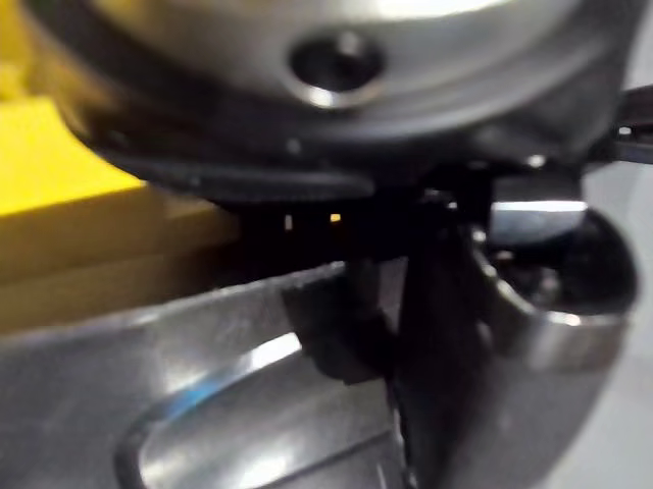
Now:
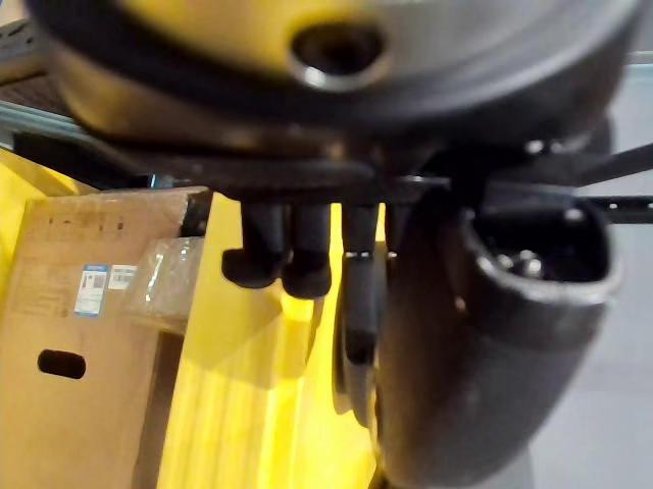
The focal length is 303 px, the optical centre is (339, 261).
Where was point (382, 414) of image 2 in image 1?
on the gripper
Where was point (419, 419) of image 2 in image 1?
on the gripper
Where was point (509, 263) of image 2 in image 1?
on the gripper
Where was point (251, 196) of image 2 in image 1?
on the gripper
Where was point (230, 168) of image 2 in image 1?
on the gripper
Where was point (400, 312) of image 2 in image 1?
on the gripper
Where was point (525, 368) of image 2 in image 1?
on the gripper
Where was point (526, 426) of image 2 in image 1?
on the gripper
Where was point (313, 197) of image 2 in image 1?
on the gripper
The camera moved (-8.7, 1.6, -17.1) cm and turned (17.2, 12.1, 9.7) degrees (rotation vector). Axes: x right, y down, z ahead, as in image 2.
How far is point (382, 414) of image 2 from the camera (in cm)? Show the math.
In image 1: it moves with the camera, so can't triangulate
Depth by eye ≈ 7.7 cm
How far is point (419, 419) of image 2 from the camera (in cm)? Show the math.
In image 1: it moves with the camera, so can't triangulate
Depth by eye ≈ 6.2 cm
